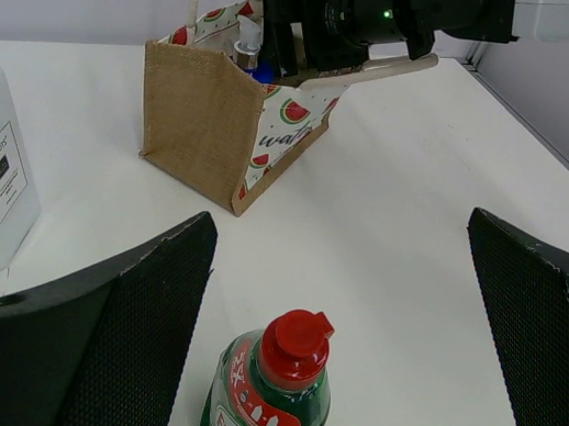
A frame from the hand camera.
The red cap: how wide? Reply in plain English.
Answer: The width of the red cap is 2.9 cm.
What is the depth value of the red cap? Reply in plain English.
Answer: The distance between the lens and the red cap is 17.5 cm.
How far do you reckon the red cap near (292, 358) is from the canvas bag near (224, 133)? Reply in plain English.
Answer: distance from the red cap near (292, 358) to the canvas bag near (224, 133) is roughly 29.1 cm
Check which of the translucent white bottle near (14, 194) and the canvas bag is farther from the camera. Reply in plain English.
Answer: Of the translucent white bottle near (14, 194) and the canvas bag, the one with the larger depth is the canvas bag.
